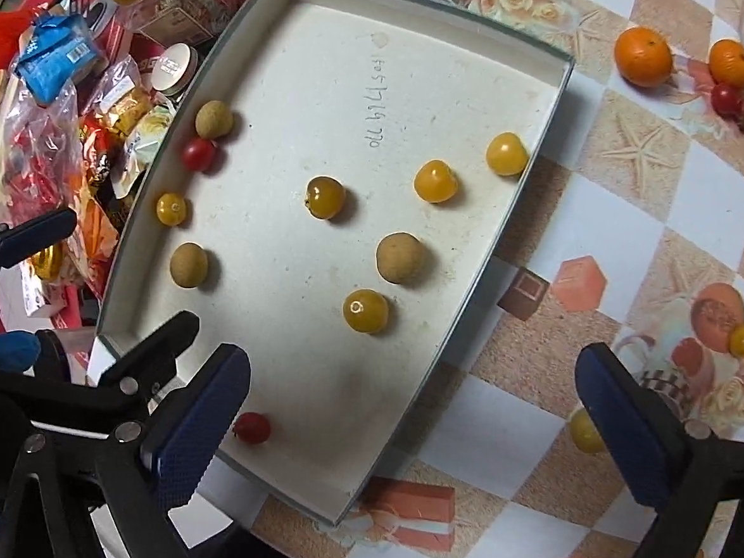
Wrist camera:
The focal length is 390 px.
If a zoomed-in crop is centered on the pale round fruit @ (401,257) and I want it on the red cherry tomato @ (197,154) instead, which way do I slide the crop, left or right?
left

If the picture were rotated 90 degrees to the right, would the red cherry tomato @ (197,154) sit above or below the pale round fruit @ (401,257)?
above

